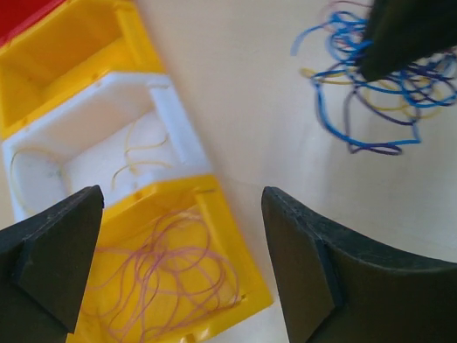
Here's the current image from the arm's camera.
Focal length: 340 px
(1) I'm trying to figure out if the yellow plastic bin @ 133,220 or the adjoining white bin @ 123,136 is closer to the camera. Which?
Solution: yellow plastic bin
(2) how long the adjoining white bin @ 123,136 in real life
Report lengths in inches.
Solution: 7.3
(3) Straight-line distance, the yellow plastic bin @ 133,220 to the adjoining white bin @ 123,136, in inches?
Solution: 4.5
